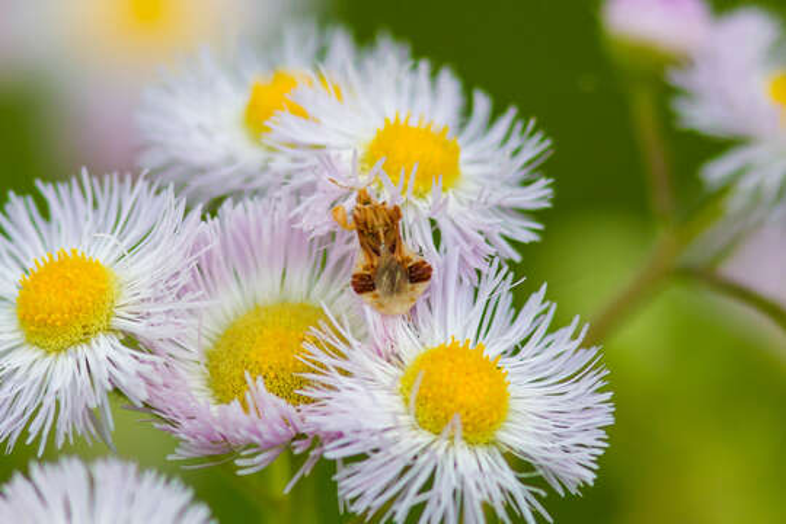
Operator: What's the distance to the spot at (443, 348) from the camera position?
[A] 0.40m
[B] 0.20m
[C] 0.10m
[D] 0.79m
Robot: C
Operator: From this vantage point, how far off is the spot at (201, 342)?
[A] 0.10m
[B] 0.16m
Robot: A
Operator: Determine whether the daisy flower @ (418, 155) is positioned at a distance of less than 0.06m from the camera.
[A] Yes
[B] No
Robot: B
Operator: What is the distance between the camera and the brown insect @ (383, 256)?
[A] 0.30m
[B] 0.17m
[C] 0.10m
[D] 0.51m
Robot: C
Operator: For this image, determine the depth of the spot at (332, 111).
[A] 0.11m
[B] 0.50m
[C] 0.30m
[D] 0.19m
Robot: A
